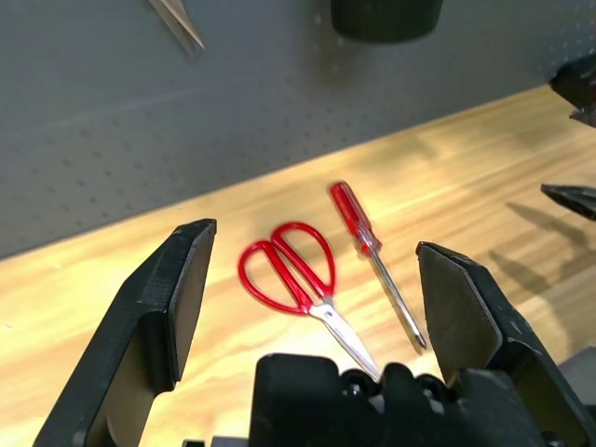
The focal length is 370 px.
Q: I'd like to know the distance between the point at column 493, row 263 and the point at column 151, row 88. [cm] Roughly is fine. Say it as you would aloud.
A: Thirty-three centimetres.
Q: Give the pixel coordinates of the scissors.
A: column 288, row 271
